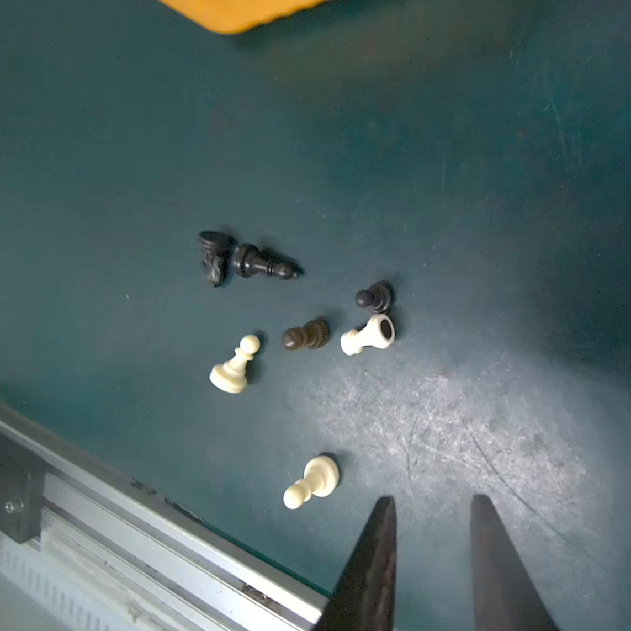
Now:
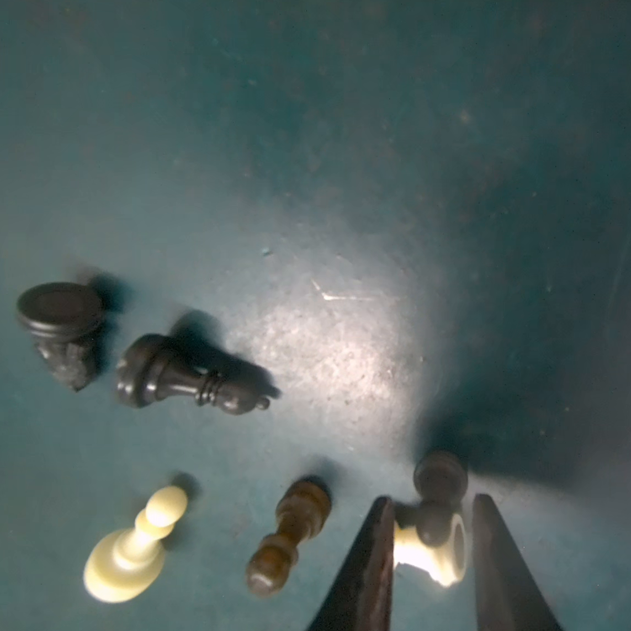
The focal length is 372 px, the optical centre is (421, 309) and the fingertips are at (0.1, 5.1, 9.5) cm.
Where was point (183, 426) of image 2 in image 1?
[264, 304]
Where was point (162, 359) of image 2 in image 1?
[251, 252]
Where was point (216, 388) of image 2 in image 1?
[275, 265]
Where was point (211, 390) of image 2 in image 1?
[272, 266]
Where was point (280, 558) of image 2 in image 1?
[298, 336]
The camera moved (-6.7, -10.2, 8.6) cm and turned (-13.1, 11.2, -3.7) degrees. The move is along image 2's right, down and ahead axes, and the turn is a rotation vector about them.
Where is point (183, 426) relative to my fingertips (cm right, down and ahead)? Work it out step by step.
Same point in image 1: (264, 304)
Lens distortion: small
Corrected for the turn = (264, 304) rotated by (13.1, -11.2, 3.7) degrees = (165, 197)
Disparity in y = 197 - 426 = -229 px
Pixels from centre = 197 - 309 = -112 px
Depth = (focal length * move down - pixels from centre * move ahead) / disparity = (372 * (-10.2) - (-112) * 8.6) / (-229) = (-3794.4 - (-963.2)) / (-229) = -2831.2 / (-229) = 12.4 cm
Right of the camera: about -8.0 cm
Down from the camera: about 3.6 cm
Offset = (right, down, depth) - fingertips = (-8.0, 3.6, 12.4) - (0.1, 5.1, 9.5) = (-8.1, -1.5, 2.9) cm
Would closing now pinch that exact spot? no
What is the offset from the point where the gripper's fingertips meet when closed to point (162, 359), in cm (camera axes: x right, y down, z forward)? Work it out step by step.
Same point in image 1: (251, 252)
Lens distortion: small
Corrected for the turn = (251, 252) rotated by (13.1, -11.2, 3.7) degrees = (144, 130)
Disparity in y = 130 - 359 = -229 px
Pixels from centre = 130 - 309 = -179 px
Depth = (focal length * move down - pixels from centre * move ahead) / disparity = (372 * (-10.2) - (-179) * 8.6) / (-229) = (-3794.4 - (-1539.4)) / (-229) = -2255 / (-229) = 9.8 cm
Right of the camera = (x - centre x) * depth / focal length = (162 - 421) * 9.8 / 372 = -6.8 cm
Down from the camera = (y - centre y) * depth / focal length = (359 - 309) * 9.8 / 372 = 1.3 cm
Offset = (right, down, depth) - fingertips = (-6.8, 1.3, 9.8) - (0.1, 5.1, 9.5) = (-6.9, -3.8, 0.3) cm
Would closing now pinch that exact spot? no
